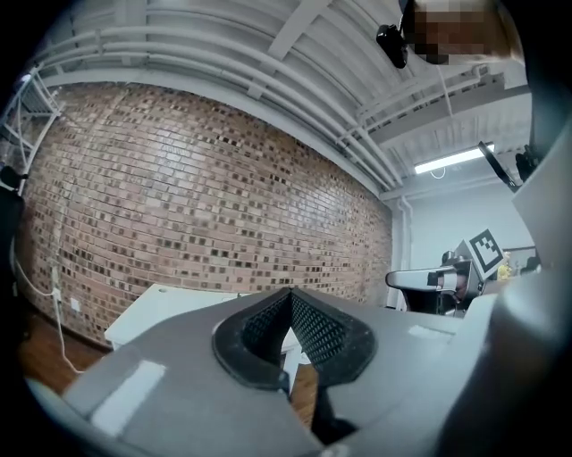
### which is nearer, the surface at (346,293) or the surface at (409,236)
the surface at (346,293)

### Distance of the surface at (409,236) relative to the surface at (183,130)?
approx. 378 cm

### Tell me how far into the scene the surface at (183,130) sits, measured from the camera.
approx. 78 cm

### What distance is the surface at (249,144) from the camera at?
approx. 108 cm

